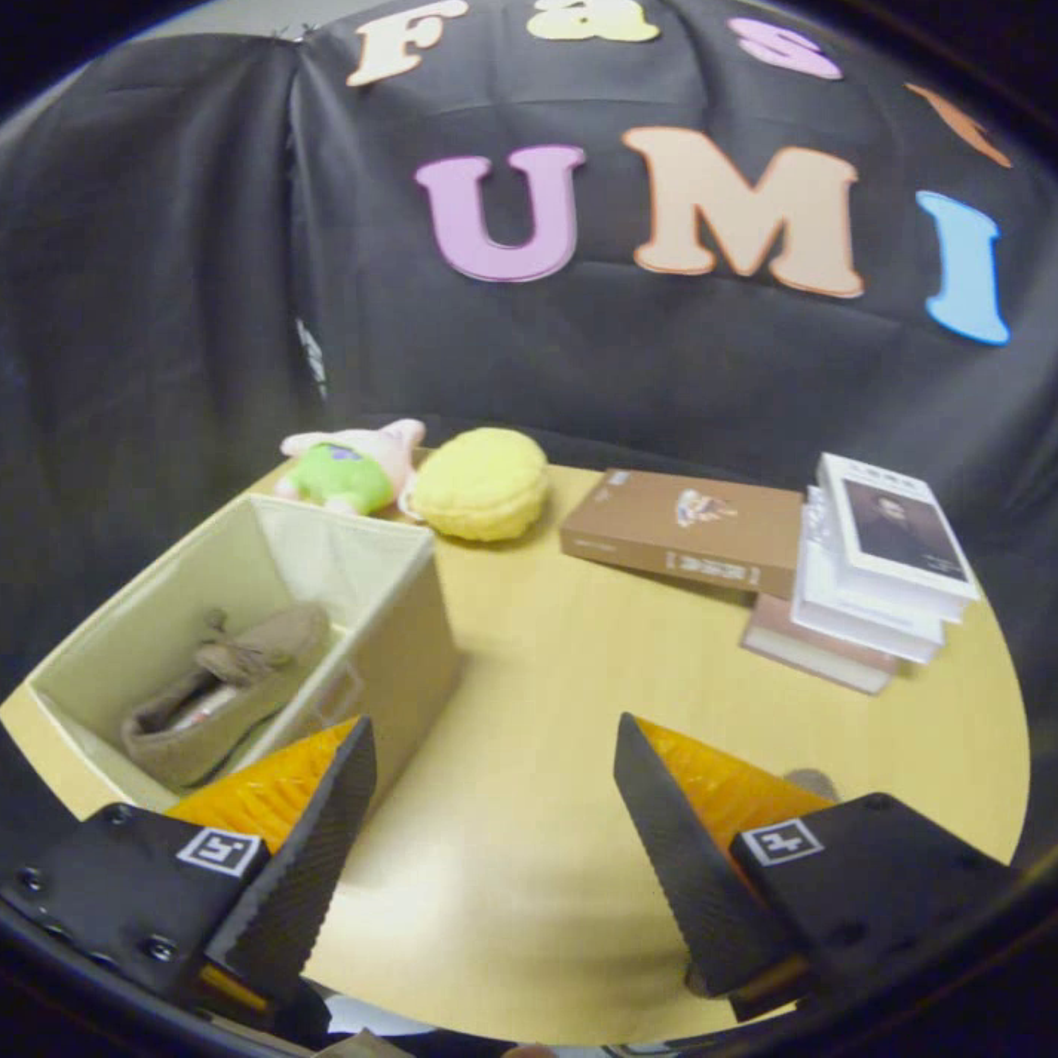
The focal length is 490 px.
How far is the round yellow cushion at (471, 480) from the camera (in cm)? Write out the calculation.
Physical size ≈ 15.8 cm
Endpoints: (419, 470), (547, 496)
Size in pixels = √((547 − 419)² + (496 − 470)²) = 131 px
Distance = focal length × physical size ÷ size in pixels = 490 × 15.8 ÷ 131 = 59.1 cm
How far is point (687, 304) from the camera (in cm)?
65.7
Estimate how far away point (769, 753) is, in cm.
33.1
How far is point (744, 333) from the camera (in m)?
0.646
